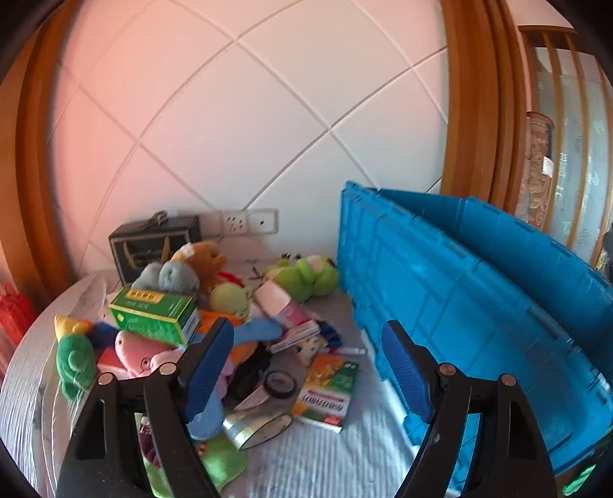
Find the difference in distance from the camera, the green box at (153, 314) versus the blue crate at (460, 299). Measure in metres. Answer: approx. 0.107 m
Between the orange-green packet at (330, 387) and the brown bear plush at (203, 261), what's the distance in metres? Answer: approx. 0.324 m
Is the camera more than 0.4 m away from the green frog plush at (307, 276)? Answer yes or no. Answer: yes
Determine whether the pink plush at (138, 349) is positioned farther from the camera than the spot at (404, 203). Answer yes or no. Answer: no
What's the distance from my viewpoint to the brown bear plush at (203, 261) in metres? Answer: approx. 0.418 m
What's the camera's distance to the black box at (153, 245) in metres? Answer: approx. 0.542 m
